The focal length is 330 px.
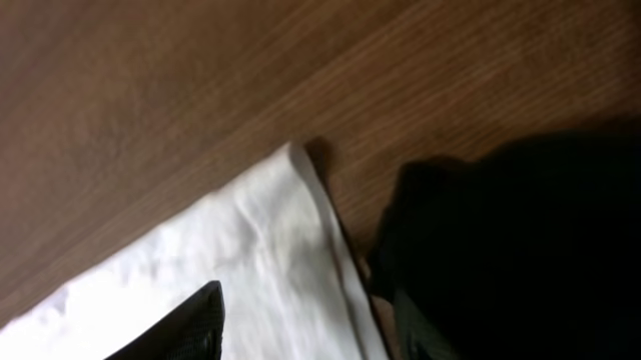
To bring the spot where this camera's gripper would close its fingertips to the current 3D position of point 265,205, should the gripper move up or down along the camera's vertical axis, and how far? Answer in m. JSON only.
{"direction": "up", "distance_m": 0.025}

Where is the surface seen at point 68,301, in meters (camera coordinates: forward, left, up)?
(0.171, 0.132, -0.065)

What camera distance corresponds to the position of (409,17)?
107mm

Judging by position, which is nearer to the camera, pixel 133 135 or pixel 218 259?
pixel 218 259

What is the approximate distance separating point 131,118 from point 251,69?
7.4 cm

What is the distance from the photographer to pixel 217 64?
0.141 m

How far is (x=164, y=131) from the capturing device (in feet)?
0.496

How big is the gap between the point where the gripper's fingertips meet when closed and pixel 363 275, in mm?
19

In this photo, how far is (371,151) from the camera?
4.27 inches

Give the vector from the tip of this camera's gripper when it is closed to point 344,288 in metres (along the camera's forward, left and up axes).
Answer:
(0.013, -0.009, -0.002)

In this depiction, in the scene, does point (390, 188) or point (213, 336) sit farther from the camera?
point (390, 188)

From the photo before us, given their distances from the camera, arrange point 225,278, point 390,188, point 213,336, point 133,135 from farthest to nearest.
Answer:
point 133,135 > point 225,278 > point 390,188 > point 213,336

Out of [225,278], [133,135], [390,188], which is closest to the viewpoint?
[390,188]

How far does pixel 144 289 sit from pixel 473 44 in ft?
0.536

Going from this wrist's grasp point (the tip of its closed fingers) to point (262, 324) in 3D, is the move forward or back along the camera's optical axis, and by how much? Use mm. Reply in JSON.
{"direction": "forward", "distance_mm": 25}

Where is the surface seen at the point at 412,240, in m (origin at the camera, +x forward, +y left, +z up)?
(0.098, -0.029, -0.019)

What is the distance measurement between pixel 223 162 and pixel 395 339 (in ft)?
0.299

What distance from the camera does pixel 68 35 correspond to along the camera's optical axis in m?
0.195

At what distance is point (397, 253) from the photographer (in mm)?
100

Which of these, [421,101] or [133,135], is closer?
[421,101]

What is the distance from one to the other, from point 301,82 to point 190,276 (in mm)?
92

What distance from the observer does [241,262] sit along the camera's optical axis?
12.6 cm

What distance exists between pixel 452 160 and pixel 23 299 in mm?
245

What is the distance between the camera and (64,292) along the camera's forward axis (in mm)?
173

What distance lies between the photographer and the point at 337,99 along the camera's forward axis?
11.5 centimetres

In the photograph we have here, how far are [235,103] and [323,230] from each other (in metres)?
0.065

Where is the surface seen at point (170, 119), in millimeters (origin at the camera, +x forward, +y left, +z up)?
(150, 68, 28)
